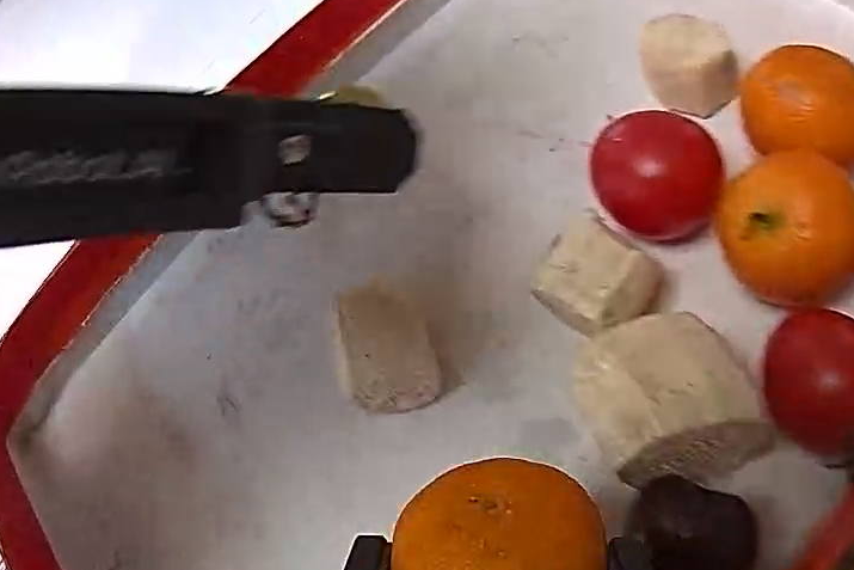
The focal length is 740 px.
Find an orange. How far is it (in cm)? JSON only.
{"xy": [503, 546], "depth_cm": 10.5}
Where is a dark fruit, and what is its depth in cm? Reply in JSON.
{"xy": [701, 535], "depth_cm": 13.7}
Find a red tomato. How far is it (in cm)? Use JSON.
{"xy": [828, 368], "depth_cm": 13.9}
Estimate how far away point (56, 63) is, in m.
1.93
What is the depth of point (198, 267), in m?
0.22
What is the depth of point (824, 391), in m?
0.14
